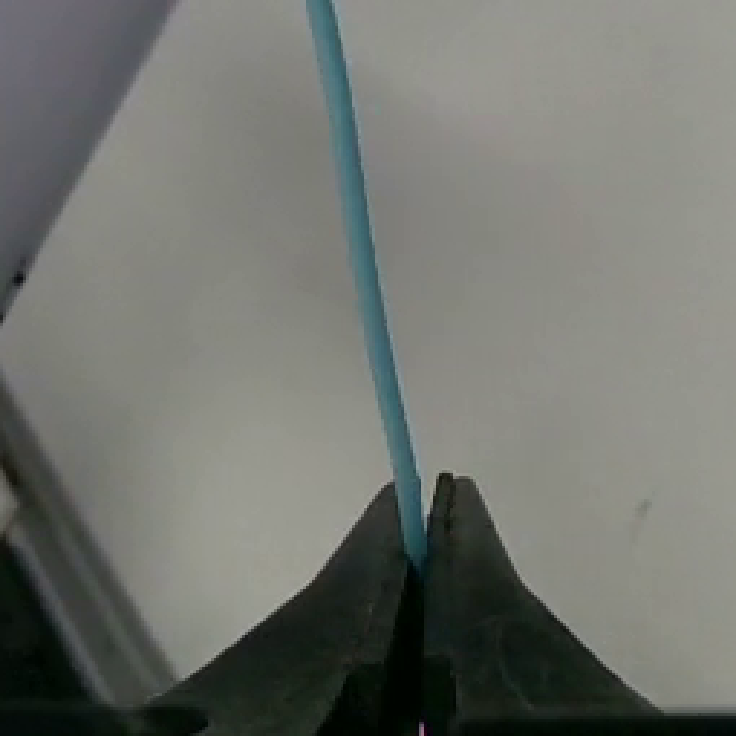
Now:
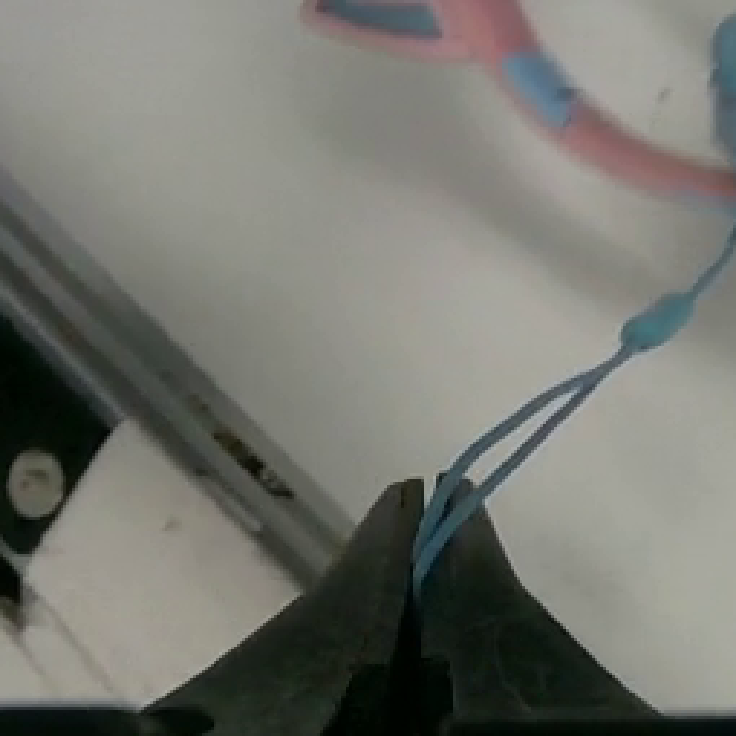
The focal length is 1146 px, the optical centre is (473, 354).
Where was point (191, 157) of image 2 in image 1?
[235, 530]
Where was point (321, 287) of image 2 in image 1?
hidden
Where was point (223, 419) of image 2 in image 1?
out of view
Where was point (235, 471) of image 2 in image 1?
out of view
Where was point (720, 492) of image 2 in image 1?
out of view
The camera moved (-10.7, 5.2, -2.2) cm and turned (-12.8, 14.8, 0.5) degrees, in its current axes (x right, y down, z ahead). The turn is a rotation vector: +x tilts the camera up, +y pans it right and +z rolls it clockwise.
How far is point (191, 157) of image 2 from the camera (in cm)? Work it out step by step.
Same point in image 1: (235, 530)
Lens distortion: small
With the camera's turn undone = (235, 530) rotated by (12.8, -14.8, -0.5) degrees = (-95, 279)
Shift in x = -95 - 191 = -286 px
Pixels from centre = -95 - 473 = -568 px
Depth = (focal length * move right - pixels from centre * move ahead) / shift = (1146 * (-10.7) - (-568) * (-2.2)) / (-286) = (-12262.2 - 1249.6) / (-286) = -13511.8 / (-286) = 47.2 cm
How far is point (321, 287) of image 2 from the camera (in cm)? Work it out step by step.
Same point in image 1: hidden, so can't triangulate
Estimated depth: about 43.5 cm
